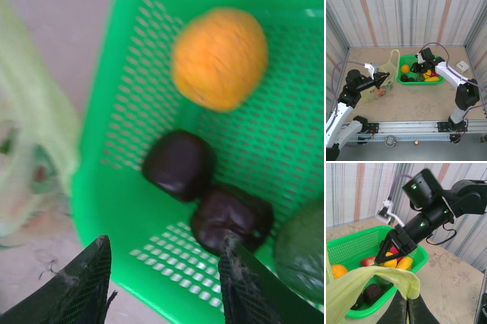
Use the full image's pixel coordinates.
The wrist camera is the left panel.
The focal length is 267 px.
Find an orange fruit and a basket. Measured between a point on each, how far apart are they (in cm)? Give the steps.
Orange fruit: pixel (220, 57), depth ~ 17.9 cm
Basket: pixel (95, 182), depth ~ 20.8 cm
Difference across the image ~ 12.6 cm
Depth difference = 20.8 - 17.9 = 2.9 cm
Distance = sqrt(difference across the image**2 + depth difference**2) = sqrt(12.6**2 + 2.9**2) = 12.9 cm
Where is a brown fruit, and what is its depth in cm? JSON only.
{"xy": [229, 216], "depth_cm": 18.7}
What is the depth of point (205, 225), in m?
0.194
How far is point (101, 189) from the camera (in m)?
0.212
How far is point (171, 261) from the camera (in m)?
0.192
